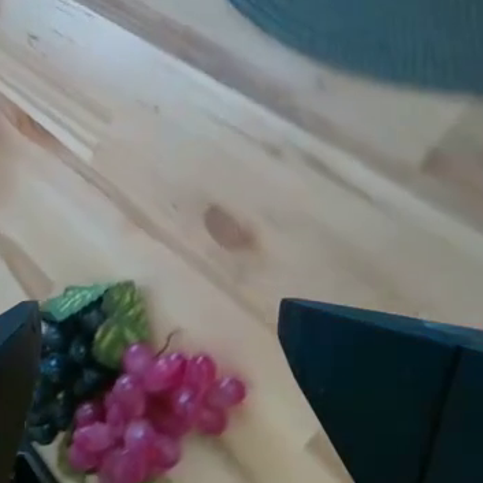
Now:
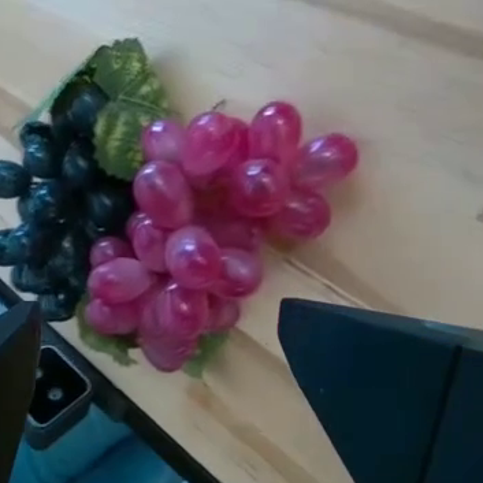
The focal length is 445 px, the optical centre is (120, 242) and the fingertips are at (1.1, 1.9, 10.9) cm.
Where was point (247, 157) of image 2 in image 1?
[182, 384]
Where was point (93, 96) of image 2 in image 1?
[98, 314]
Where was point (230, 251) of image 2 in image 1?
[164, 437]
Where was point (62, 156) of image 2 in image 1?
[70, 342]
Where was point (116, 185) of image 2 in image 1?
[101, 367]
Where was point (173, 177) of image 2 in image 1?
[137, 387]
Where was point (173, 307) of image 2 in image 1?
[123, 465]
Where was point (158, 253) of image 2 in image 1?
[120, 429]
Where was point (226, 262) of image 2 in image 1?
[160, 446]
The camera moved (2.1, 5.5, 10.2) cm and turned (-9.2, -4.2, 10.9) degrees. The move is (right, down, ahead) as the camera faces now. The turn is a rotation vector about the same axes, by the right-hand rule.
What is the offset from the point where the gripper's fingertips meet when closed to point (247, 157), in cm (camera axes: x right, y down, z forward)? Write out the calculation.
In image 1: (182, 384)
Lens distortion: small
Without the rotation = (182, 384) rotated by (9.2, 4.2, -10.9) degrees = (231, 294)
Parallax in y = 294 - 157 = 137 px
Pixels from centre = 294 - 242 = 52 px
Depth = (focal length × move down - pixels from centre × move ahead) / parallax = (445 × 5.5 - 52 × 10.2) / 137 = (2447.5 - 530.4) / 137 = 1917.1 / 137 = 14.0 cm
Right of the camera = (x - centre x) × depth / focal length = (247 - 120) × 14.0 / 445 = 4.0 cm
Down from the camera = (y - centre y) × depth / focal length = (157 - 242) × 14.0 / 445 = -2.7 cm
From the fingertips = (right, down, depth) - fingertips = (4.0, -2.7, 14.0) - (1.1, 1.9, 10.9) = (2.9, -4.6, 3.1) cm
Between the fingers? no
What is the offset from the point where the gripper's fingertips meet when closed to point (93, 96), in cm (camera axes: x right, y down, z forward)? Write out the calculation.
In image 1: (98, 314)
Lens distortion: small
Without the rotation = (98, 314) rotated by (9.2, 4.2, -10.9) degrees = (138, 242)
Parallax in y = 242 - 96 = 146 px
Pixels from centre = 242 - 242 = 0 px
Depth = (focal length × move down - pixels from centre × move ahead) / parallax = (445 × 5.5 - 0 × 10.2) / 146 = (2447.5 - 0) / 146 = 2447.5 / 146 = 16.8 cm
Right of the camera = (x - centre x) × depth / focal length = (93 - 120) × 16.8 / 445 = -1.0 cm
Down from the camera = (y - centre y) × depth / focal length = (96 - 242) × 16.8 / 445 = -5.5 cm
From the fingertips = (right, down, depth) - fingertips = (-1.0, -5.5, 16.8) - (1.1, 1.9, 10.9) = (-2.1, -7.4, 5.9) cm
Between the fingers? no
